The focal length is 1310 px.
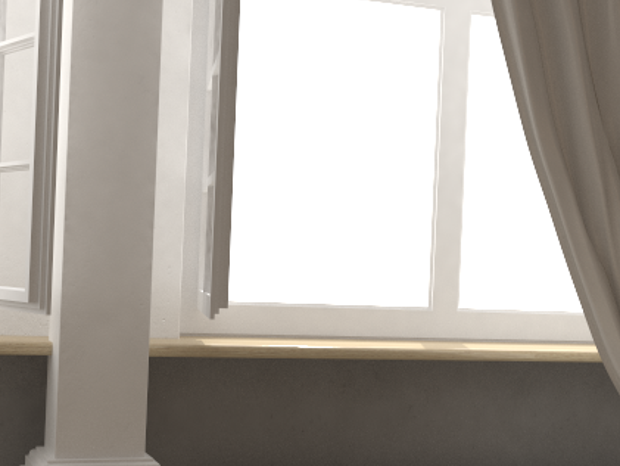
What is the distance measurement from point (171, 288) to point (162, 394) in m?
0.28

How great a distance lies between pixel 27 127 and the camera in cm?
338

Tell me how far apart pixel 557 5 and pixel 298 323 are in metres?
1.20

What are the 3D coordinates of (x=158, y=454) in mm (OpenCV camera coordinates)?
(-393, 580, 3465)

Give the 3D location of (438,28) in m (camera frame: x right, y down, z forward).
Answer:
(0.38, -0.60, 3.86)

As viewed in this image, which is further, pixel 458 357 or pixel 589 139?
pixel 458 357

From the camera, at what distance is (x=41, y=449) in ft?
10.5

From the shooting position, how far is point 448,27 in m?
3.84

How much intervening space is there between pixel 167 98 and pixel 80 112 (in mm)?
460

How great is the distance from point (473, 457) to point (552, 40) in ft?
4.26

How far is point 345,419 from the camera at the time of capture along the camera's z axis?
3616 millimetres

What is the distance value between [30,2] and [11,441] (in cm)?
109

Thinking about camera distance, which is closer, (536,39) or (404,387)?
(536,39)

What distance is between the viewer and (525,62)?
2987 mm

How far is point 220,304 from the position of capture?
2.95 m

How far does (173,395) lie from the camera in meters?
3.48

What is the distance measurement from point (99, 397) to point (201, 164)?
816 millimetres

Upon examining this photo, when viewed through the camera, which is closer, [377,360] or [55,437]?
[55,437]

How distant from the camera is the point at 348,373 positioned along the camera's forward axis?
11.9 feet

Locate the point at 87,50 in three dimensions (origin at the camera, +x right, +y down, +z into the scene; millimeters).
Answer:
(-497, -410, 3064)

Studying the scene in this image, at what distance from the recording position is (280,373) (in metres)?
3.56
